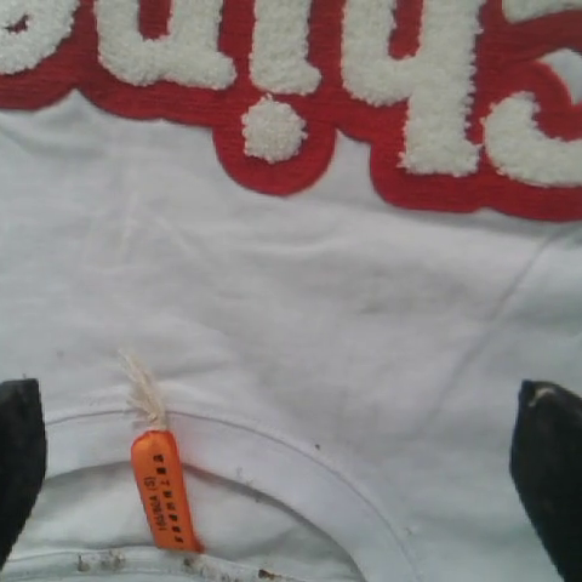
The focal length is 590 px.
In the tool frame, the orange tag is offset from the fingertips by 0.04 m left, 0.06 m down and 0.05 m forward.
